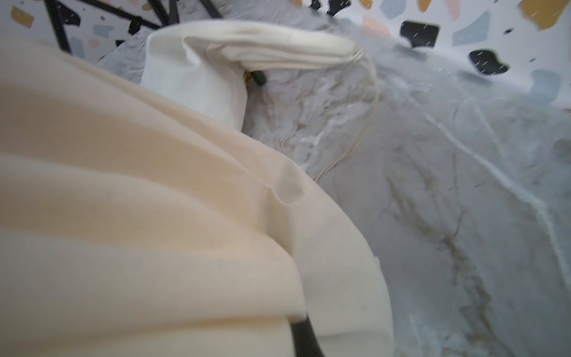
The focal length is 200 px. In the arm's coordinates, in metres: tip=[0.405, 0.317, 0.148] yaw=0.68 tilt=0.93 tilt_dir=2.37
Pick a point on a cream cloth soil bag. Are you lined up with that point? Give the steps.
Cream cloth soil bag: pixel (201, 55)
Where the gripper would land if it went straight down: (300, 287)
Gap right in the image ≈ -0.083 m
Gap up in the image ≈ 0.189 m
Image right, in the arm's axes = (cos(yaw), sin(yaw)) = (cos(0.68), sin(0.68)) = (0.778, 0.629)
Image up, in the arm's axes = (-sin(yaw), cos(yaw)) = (-0.629, 0.778)
Move = gap right × image right + gap up × image up = -0.083 × (0.778, 0.629) + 0.189 × (-0.629, 0.778) = (-0.183, 0.095) m
Target = tip + move = (0.405, 0.317) + (-0.183, 0.095) = (0.222, 0.412) m
Length of the move = √((-0.183)² + 0.095²) = 0.206 m
Lined up (within 0.02 m)? 0.206 ≥ 0.02, so no
